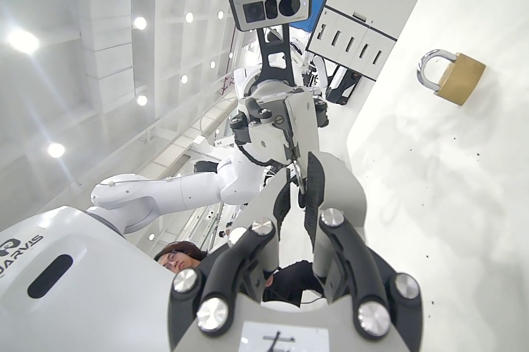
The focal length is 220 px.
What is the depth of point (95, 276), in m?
0.326
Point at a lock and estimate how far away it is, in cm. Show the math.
Pixel: (459, 78)
Edges: (437, 95), (458, 53)
Span in pixels = √((458 - 437)² + (95 - 53)²) = 47 px
Actual span ≈ 4.4 cm
Distance from the camera = focal length · actual span / span in pixels = 220 · 4.4 / 47 = 20.6 cm
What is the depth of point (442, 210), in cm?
20.9
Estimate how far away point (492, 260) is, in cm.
14.9
